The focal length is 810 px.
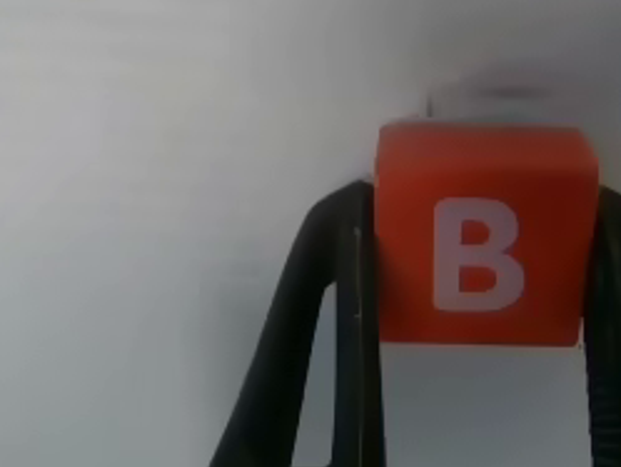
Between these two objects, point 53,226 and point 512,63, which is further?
point 53,226

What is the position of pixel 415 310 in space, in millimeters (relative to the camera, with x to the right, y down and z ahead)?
(15, 11, 115)

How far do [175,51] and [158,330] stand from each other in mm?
52

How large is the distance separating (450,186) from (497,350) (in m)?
0.048

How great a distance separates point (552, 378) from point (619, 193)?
1.73 inches

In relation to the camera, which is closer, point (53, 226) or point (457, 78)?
point (457, 78)

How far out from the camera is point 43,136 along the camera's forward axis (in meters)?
0.137

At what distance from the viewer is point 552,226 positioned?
4.19 inches

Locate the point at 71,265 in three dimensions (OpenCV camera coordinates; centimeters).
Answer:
(-4.1, 0.6, 14.8)

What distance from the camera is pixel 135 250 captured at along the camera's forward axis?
0.144 meters

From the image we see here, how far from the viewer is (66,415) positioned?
0.164 m

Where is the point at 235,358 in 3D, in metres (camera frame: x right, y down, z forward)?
(-0.013, 0.023, 0.152)

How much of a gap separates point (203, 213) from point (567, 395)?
7.4 cm

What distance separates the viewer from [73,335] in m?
0.155

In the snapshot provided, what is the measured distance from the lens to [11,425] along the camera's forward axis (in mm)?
167

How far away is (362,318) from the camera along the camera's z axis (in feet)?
0.323

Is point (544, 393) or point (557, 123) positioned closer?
point (557, 123)

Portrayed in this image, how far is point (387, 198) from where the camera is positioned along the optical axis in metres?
0.108

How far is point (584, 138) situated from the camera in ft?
0.370

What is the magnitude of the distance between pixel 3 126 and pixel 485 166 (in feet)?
0.262

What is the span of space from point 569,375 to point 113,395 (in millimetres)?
87
